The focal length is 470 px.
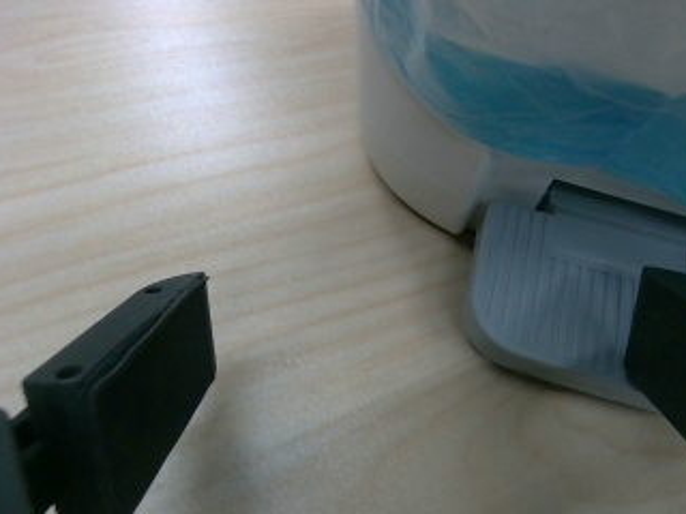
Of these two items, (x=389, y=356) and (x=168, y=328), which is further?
(x=389, y=356)

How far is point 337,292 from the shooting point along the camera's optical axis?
0.126 m

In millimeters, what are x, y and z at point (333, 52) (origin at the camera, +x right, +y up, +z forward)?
(-3, 80, 182)

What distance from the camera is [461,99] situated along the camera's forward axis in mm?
97

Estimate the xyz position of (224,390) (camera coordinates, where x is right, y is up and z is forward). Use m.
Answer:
(-0.027, -0.031, 0.111)

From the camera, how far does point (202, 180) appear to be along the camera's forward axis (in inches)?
5.69

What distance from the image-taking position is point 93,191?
0.140 m

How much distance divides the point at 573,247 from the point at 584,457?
51mm

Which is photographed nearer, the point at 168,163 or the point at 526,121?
the point at 526,121

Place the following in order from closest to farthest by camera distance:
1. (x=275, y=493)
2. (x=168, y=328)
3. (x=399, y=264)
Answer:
1. (x=168, y=328)
2. (x=275, y=493)
3. (x=399, y=264)

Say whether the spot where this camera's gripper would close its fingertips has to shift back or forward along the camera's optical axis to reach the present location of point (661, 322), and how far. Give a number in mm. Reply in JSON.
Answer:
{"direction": "back", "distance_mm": 34}

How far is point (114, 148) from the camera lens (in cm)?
15.0

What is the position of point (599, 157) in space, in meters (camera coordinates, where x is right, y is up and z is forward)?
(0.053, 0.021, 0.092)

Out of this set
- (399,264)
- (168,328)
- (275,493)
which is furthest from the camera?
(399,264)

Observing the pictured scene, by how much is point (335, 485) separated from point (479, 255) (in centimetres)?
6.1

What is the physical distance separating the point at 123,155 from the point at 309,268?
0.070 metres

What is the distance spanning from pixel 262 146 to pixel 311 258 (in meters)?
0.046

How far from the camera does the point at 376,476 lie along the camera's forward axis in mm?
102

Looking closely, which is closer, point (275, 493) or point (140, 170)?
point (275, 493)

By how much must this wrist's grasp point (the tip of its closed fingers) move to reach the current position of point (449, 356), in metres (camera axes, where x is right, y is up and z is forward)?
(0.008, -0.018, 0.005)

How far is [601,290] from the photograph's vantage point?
99 millimetres

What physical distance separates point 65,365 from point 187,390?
2.3 centimetres

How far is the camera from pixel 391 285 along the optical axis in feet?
0.418

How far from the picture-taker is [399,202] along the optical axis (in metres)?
0.143

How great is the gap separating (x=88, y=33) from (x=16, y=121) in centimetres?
4.9

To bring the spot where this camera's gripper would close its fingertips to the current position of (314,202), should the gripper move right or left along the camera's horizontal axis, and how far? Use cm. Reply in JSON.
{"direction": "left", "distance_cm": 2.8}

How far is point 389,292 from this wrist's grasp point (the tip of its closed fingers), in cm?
1.6
